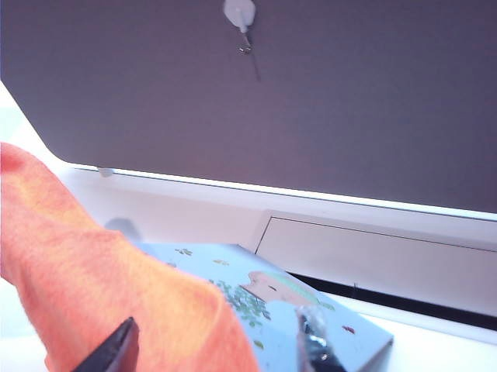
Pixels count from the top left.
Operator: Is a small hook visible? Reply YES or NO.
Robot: YES
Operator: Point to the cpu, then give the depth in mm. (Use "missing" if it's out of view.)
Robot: missing
